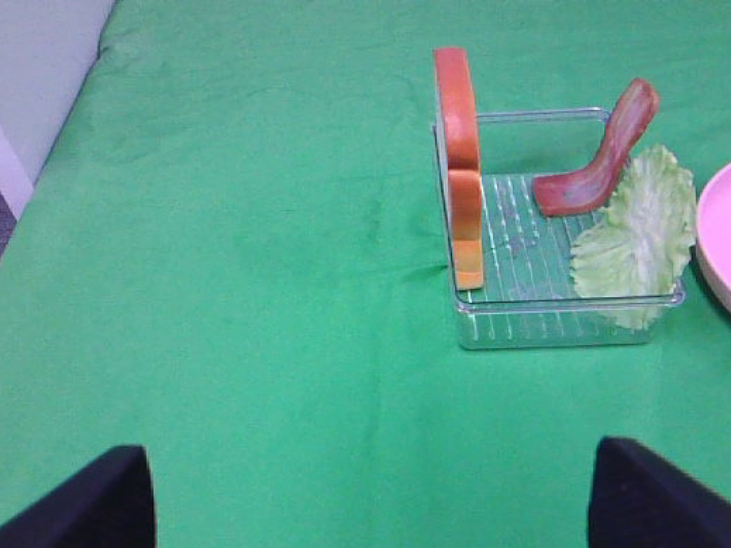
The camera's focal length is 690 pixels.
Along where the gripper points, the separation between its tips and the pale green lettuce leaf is 34 cm.
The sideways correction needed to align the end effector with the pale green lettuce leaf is 18 cm right.
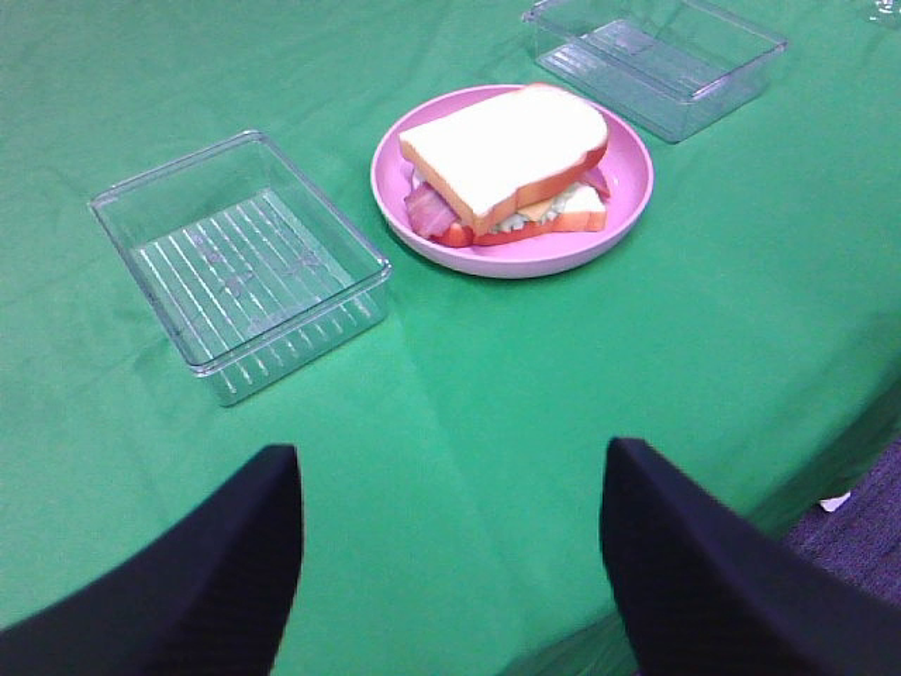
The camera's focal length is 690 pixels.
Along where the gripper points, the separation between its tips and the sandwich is 38 cm.
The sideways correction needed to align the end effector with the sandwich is 5 cm right.
